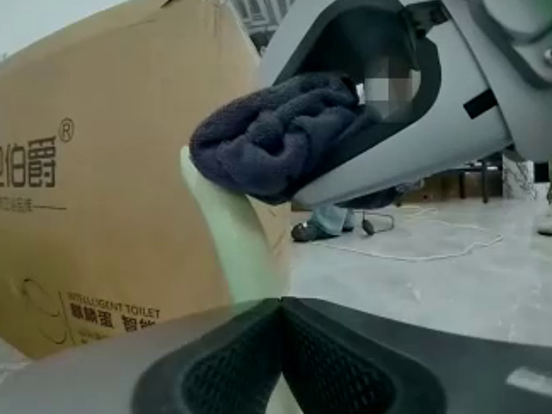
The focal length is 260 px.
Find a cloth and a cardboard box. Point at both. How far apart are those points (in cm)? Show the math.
Cloth: pixel (261, 145), depth ≈ 11.3 cm
Cardboard box: pixel (84, 232), depth ≈ 29.9 cm
Offset in the image plane ≈ 28.1 cm
Depth offset = 29.9 - 11.3 = 18.6 cm
Straight-line distance = sqrt(offset in the image plane^2 + depth offset^2) = sqrt(28.1^2 + 18.6^2) = 33.7 cm
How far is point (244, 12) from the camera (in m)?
3.112
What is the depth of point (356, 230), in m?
1.531
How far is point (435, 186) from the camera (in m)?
2.517
